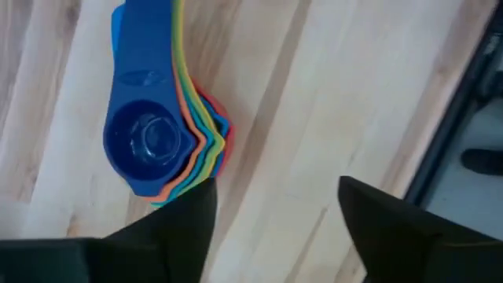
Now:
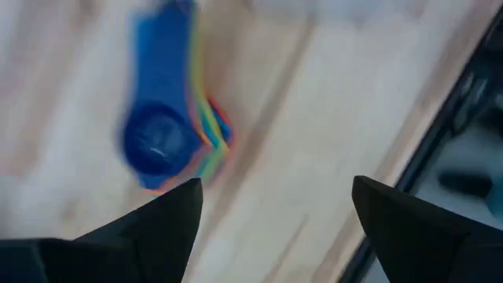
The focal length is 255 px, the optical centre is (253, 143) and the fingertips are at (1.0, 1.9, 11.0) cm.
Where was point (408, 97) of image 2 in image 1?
[424, 65]
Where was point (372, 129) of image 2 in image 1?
[388, 106]
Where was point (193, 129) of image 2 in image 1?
[185, 125]
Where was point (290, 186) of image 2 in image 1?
[302, 177]
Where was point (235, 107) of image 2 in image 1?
[233, 99]
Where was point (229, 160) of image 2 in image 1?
[228, 155]
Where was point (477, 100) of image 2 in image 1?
[502, 65]
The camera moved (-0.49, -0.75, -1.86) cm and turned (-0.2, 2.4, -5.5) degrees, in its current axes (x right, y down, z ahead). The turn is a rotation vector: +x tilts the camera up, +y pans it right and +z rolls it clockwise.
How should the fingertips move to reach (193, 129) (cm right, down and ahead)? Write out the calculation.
Same point in image 1: (185, 125)
Lens distortion: small
Corrected for the turn = (185, 125) rotated by (0.2, -2.4, 5.5) degrees = (176, 117)
Parallax in x = 176 − 193 = -17 px
Pixels from centre = 176 − 253 = -77 px
Depth = (focal length × move right − pixels from centre × move ahead) / parallax = (255 × (-0.49) − (-77) × (-1.86)) / (-17) = (-124.95 − 143.22) / (-17) = -268.17 / (-17) = 15.8 cm
Right of the camera = (x − centre x) × depth / focal length = (193 − 253) × 15.8 / 255 = -3.7 cm
Down from the camera = (y − centre y) × depth / focal length = (129 − 143) × 15.8 / 255 = -0.9 cm
Offset = (right, down, depth) − fingertips = (-3.7, -0.9, 15.8) − (1.0, 1.9, 11.0) = (-4.7, -2.8, 4.8) cm
Is that point where the fingertips would close? no
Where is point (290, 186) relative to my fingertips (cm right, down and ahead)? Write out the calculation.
Same point in image 1: (302, 177)
Lens distortion: small
Corrected for the turn = (302, 177) rotated by (0.2, -2.4, 5.5) degrees = (288, 180)
Parallax in y = 180 − 186 = -6 px, too small to triangulate
Depth by eye ≈ 23.9 cm
Right of the camera = (x − centre x) × depth / focal length = (290 − 253) × 23.9 / 255 = 3.5 cm
Down from the camera = (y − centre y) × depth / focal length = (186 − 143) × 23.9 / 255 = 4.0 cm
Offset = (right, down, depth) − fingertips = (3.5, 4.0, 23.9) − (1.0, 1.9, 11.0) = (2.5, 2.1, 12.9) cm
Is that point where the fingertips would close? no
